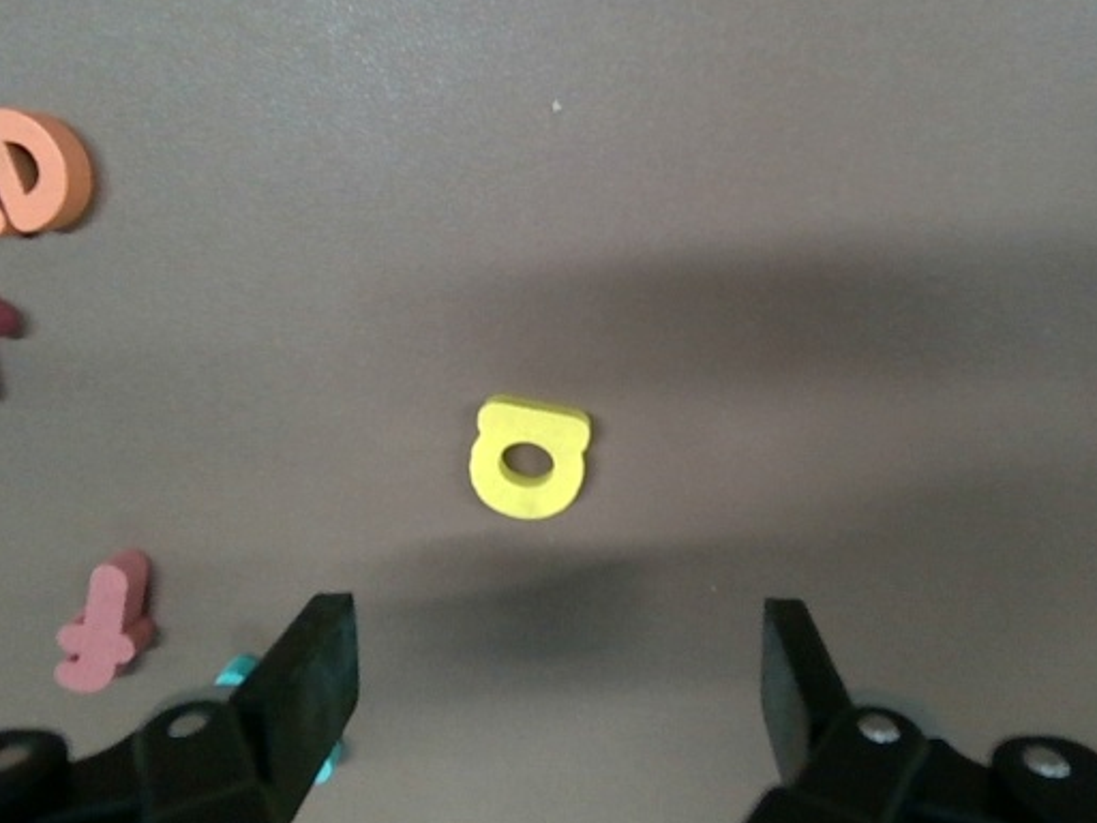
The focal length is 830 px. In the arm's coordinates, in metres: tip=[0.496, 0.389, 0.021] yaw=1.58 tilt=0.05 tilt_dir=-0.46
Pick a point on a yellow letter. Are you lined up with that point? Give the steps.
Yellow letter: pixel (530, 457)
Going straight down, the gripper lands at: (575, 565)
Gap right in the picture ≈ -0.010 m
Gap up in the picture ≈ 0.026 m
Picture right, in the arm's axes = (cos(yaw), sin(yaw)) = (cos(1.58), sin(1.58)) = (-0.009, 1.000)
Picture up, in the arm's axes = (-sin(yaw), cos(yaw)) = (-1.000, -0.009)
Move = gap right * picture right + gap up * picture up = -0.010 * (-0.009, 1.000) + 0.026 * (-1.000, -0.009) = (-0.026, -0.010) m
Goal = tip + move = (0.496, 0.389) + (-0.026, -0.010) = (0.470, 0.379) m
Length of the move = sqrt((-0.026)^2 + (-0.010)^2) = 0.028 m
Lined up (within 0.02 m)? 0.028 >= 0.02, so no
